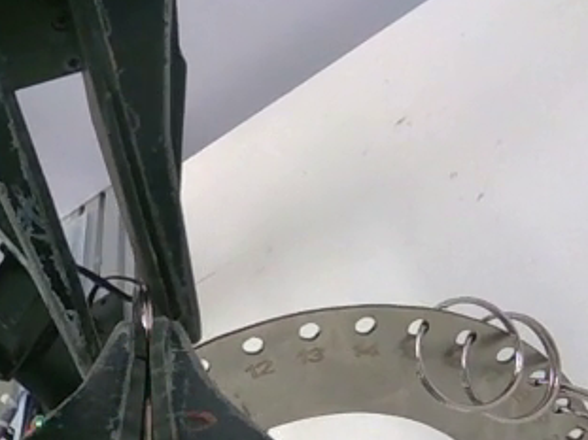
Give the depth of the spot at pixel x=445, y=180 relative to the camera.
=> I'd say 576 mm.
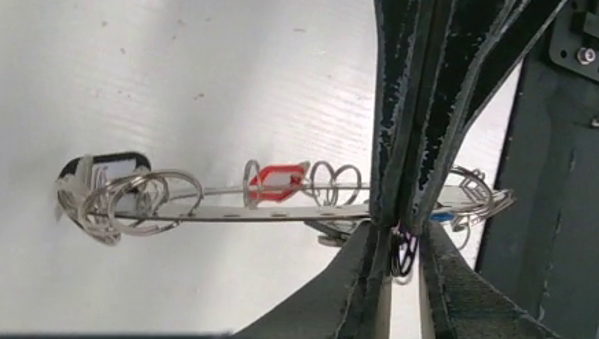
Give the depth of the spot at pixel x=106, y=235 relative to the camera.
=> I'd say 348 mm.
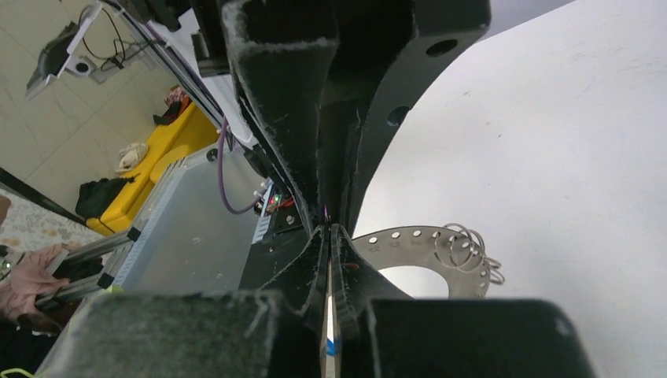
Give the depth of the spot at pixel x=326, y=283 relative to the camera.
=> I'd say 89 mm.
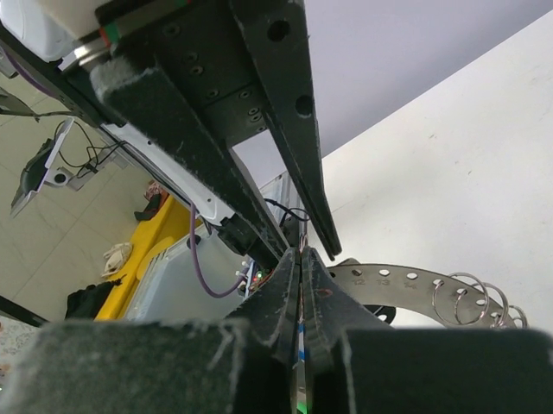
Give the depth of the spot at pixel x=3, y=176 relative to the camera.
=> I'd say 2652 mm.
